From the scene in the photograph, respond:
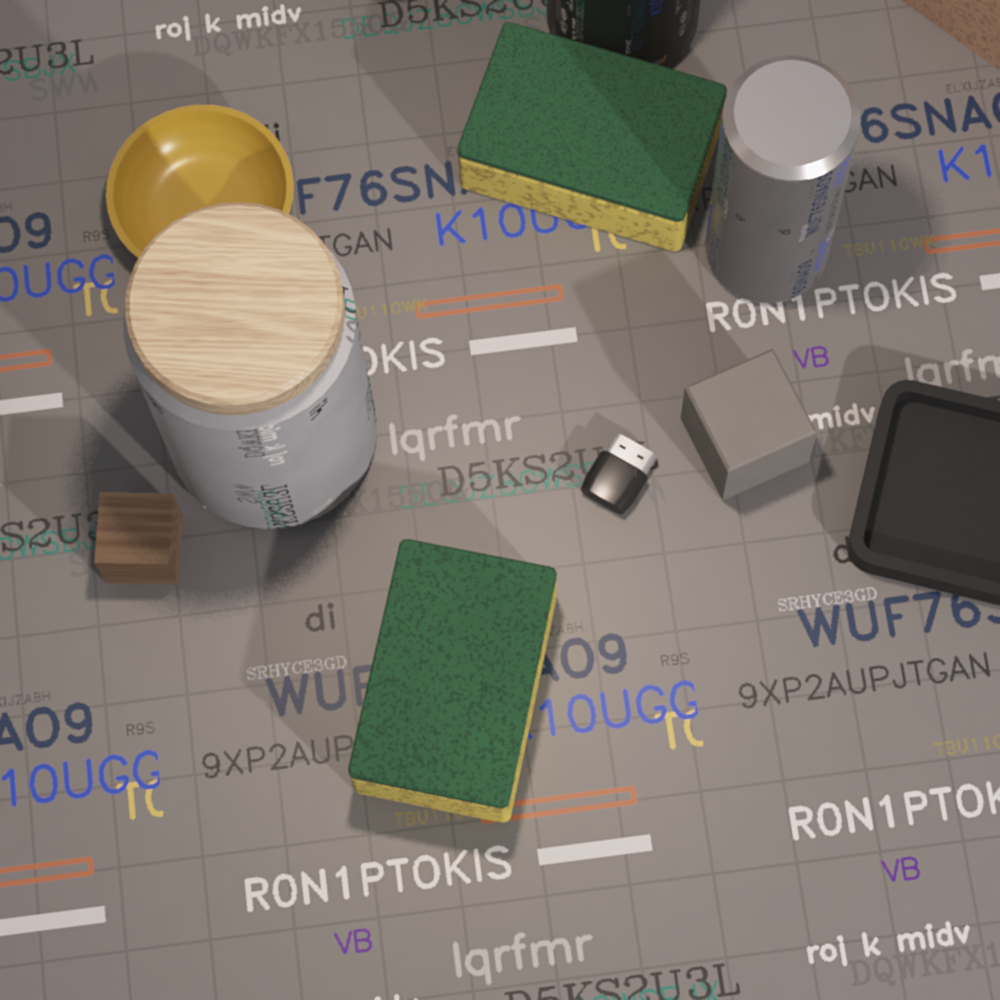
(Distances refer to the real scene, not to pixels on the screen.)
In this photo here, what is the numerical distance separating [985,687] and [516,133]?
304 mm

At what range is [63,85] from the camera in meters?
1.180

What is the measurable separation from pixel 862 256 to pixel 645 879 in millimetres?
287

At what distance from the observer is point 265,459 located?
1.024 metres

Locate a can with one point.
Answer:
[780,177]

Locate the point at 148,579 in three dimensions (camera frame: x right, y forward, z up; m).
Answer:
(-0.146, 1.102, -0.033)

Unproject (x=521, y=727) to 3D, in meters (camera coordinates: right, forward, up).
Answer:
(0.009, 1.050, -0.090)

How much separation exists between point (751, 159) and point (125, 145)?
0.948 ft

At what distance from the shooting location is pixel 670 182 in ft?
3.669

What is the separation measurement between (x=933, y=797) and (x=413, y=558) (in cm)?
23.2

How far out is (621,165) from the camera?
112.1cm

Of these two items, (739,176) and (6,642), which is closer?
(739,176)

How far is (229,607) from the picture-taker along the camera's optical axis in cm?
110.5

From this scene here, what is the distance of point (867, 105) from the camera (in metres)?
1.169

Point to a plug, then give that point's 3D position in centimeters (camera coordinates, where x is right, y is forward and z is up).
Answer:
[618,474], at (4.9, 110.7, 1.1)

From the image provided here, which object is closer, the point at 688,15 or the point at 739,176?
the point at 739,176

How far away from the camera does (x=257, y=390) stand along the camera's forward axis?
3.194 ft

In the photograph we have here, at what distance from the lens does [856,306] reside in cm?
114.0
